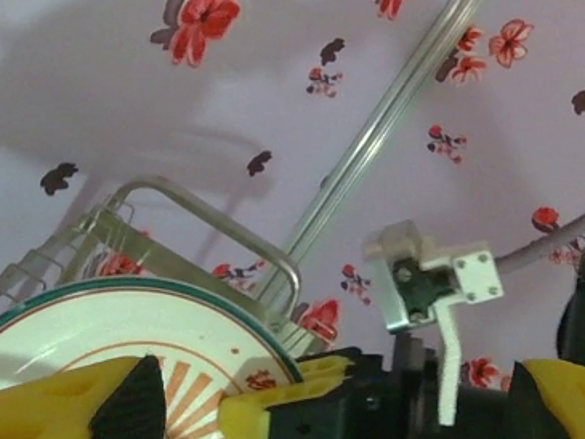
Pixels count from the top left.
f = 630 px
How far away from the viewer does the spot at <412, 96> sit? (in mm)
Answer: 918 mm
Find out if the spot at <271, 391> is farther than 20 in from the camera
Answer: no
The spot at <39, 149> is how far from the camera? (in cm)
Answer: 63.6 cm
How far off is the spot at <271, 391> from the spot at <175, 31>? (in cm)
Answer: 45.5 cm
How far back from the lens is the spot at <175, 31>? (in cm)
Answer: 64.3 cm
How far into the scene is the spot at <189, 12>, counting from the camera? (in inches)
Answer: 25.1 in
